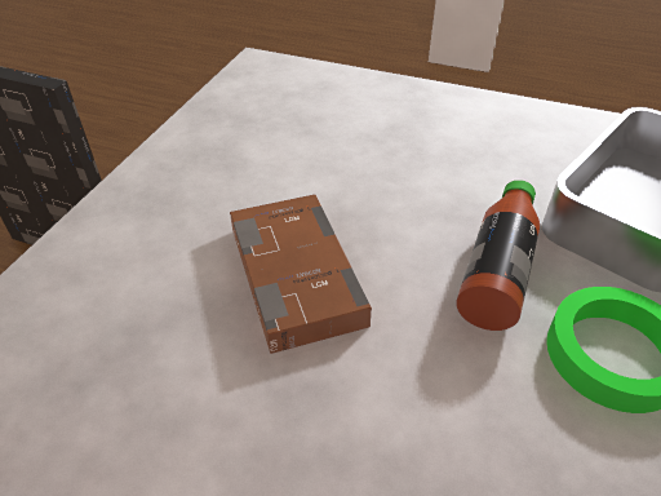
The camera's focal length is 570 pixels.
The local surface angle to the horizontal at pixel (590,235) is 90 deg.
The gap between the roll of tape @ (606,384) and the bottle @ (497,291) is 2.6 cm.
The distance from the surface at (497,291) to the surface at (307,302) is 14.9 cm.
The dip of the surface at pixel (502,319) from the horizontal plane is 90 deg.
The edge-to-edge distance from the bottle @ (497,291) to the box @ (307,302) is 7.0 cm.
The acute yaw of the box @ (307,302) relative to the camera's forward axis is 18 deg.
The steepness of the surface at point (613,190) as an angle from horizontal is 0 deg.
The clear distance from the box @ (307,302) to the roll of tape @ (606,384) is 14.3 cm.
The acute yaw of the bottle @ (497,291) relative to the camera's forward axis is 22 deg.
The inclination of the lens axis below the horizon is 44 deg.
